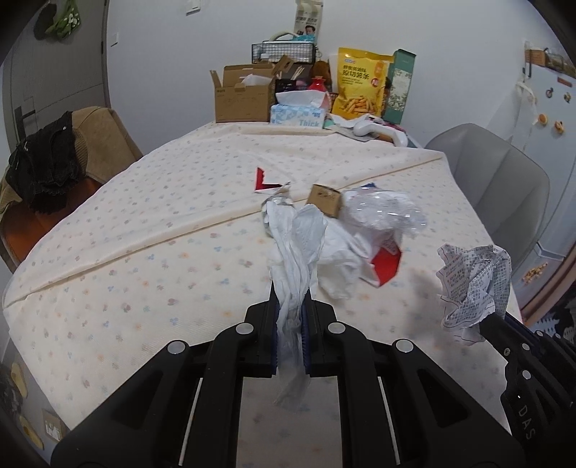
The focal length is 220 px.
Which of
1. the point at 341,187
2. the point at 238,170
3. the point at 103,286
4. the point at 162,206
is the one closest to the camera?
the point at 103,286

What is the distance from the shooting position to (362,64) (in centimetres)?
59.9

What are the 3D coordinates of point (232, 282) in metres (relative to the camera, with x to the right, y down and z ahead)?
(-0.049, 0.045, 0.188)

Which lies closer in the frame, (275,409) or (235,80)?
(275,409)

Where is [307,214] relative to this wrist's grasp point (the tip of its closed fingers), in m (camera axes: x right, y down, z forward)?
(0.010, -0.043, -0.021)

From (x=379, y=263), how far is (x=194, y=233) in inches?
7.80

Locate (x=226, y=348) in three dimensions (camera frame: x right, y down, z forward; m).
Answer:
(-0.020, 0.039, 0.064)

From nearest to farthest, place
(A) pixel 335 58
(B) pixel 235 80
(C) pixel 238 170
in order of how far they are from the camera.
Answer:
(C) pixel 238 170 → (B) pixel 235 80 → (A) pixel 335 58

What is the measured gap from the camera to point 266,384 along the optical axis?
12.4 centimetres

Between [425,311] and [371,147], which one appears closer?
[425,311]

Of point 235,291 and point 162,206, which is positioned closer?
point 235,291

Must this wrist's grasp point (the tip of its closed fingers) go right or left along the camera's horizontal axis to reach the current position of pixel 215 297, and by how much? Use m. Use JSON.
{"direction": "left", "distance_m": 0.061}

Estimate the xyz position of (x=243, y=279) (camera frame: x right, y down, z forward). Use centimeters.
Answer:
(-3.9, 4.3, 19.0)

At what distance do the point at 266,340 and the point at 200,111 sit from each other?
1284 mm

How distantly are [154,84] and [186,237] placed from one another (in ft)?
4.427

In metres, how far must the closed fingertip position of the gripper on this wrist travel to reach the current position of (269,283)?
0.062

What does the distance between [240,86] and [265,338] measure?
635 mm

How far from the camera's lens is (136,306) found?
15.5cm

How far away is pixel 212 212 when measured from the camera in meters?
0.242

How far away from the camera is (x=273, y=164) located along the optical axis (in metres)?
0.360

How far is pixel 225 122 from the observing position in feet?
1.913

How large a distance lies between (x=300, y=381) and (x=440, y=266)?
20.7cm

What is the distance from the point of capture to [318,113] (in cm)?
50.2

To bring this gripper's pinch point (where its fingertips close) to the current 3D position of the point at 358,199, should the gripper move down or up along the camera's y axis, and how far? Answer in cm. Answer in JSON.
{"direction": "up", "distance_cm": 6.2}

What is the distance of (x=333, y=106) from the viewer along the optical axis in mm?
742

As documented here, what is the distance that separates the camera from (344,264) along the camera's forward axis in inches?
5.64

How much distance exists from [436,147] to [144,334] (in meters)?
0.818
